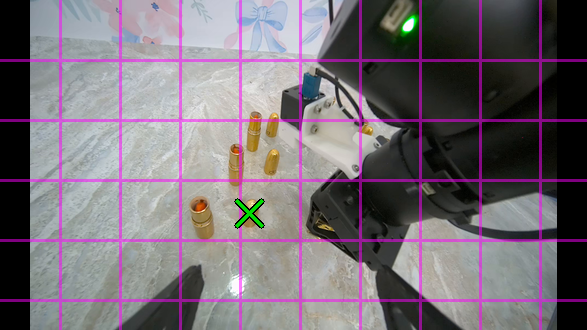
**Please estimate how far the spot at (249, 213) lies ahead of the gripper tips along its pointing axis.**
9.8 centimeters

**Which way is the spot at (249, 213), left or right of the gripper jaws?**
left

